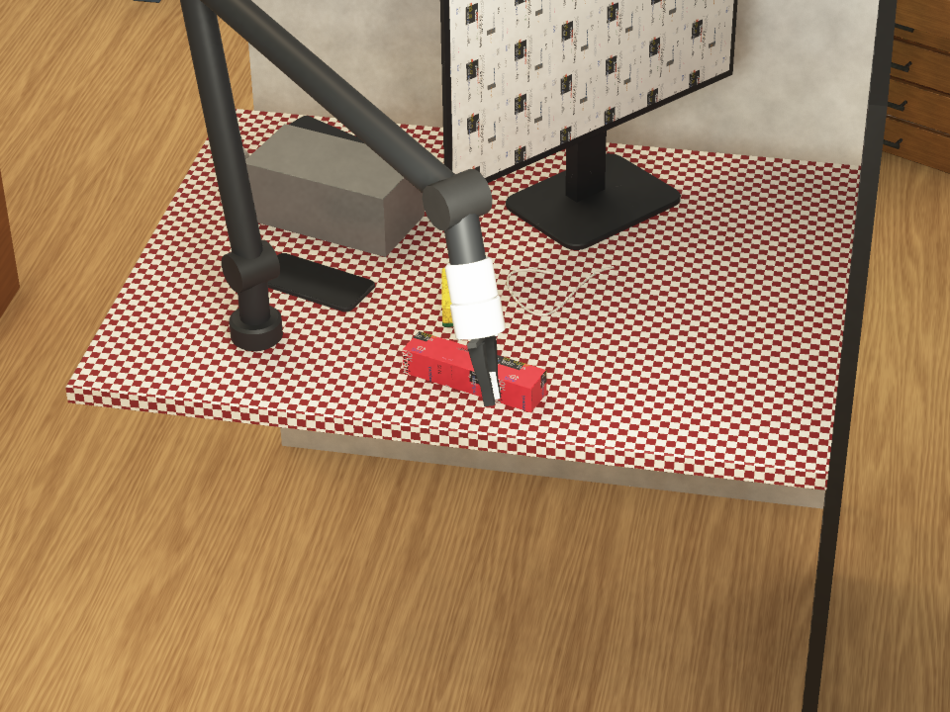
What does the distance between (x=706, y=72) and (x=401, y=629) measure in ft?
3.597

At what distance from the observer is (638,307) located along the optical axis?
3004 mm

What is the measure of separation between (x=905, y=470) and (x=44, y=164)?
6.784 feet

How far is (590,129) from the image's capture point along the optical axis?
3.127 m

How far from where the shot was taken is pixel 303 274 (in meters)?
3.062

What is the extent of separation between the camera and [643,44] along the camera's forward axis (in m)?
3.115

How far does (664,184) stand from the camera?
3.236 m

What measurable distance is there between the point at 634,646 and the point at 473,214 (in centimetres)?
140.9

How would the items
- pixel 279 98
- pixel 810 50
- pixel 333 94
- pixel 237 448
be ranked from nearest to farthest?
pixel 333 94, pixel 810 50, pixel 279 98, pixel 237 448

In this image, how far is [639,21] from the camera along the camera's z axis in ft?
10.126

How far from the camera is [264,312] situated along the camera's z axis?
114.80 inches

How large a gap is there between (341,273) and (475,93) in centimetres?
32.5

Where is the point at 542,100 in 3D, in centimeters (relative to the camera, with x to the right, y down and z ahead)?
(9.4, -35.4, 303.4)

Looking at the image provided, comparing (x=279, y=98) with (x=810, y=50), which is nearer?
(x=810, y=50)

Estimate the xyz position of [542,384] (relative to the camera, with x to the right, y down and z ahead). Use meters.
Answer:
(0.087, 0.036, 2.827)

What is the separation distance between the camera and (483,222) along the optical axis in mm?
3177

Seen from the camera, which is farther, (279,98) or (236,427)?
(236,427)

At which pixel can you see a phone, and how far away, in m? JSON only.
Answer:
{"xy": [320, 283], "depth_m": 3.044}
